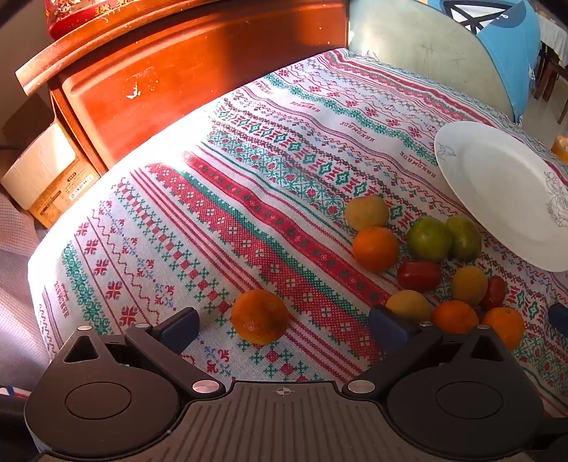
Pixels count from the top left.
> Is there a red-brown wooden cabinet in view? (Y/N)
Y
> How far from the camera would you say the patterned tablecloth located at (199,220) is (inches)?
7.7 inches, roughly.
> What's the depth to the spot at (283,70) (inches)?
About 12.1 inches.
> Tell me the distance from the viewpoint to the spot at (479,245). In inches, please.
I'd estimate 5.9 inches.
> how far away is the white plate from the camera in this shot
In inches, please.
About 7.4 inches.
